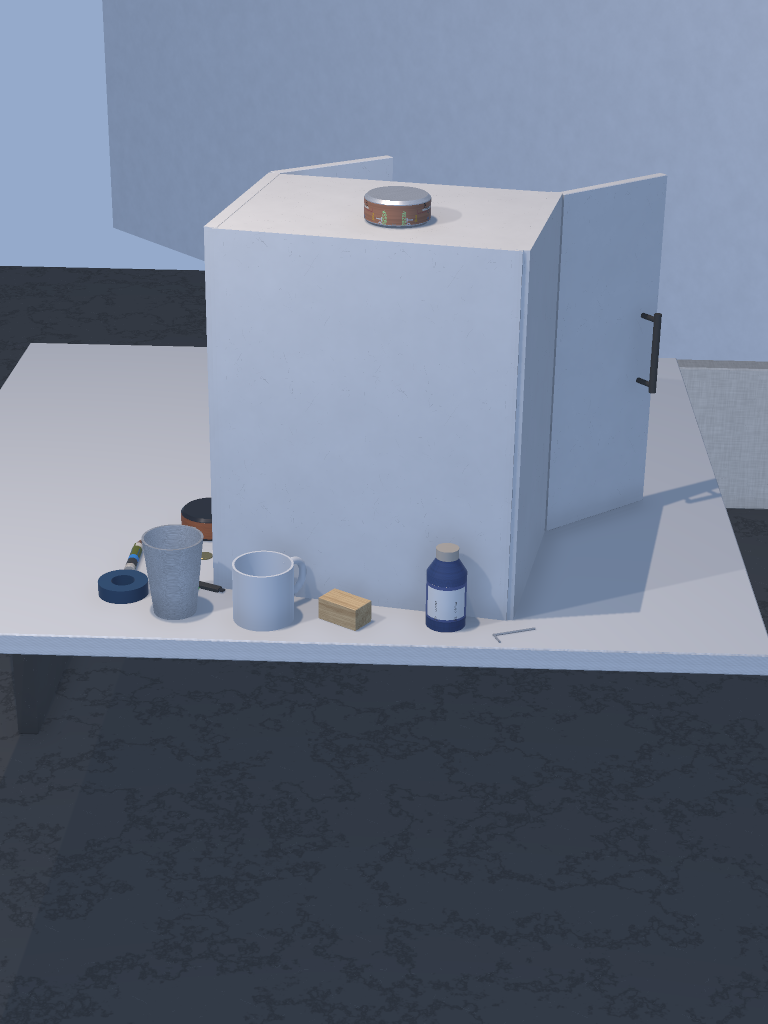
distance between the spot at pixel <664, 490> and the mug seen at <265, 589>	0.76 metres
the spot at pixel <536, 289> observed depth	2.32 metres
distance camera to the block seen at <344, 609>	2.39 metres
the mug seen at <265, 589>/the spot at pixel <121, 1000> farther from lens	The spot at pixel <121, 1000>
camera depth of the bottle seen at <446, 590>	2.37 metres
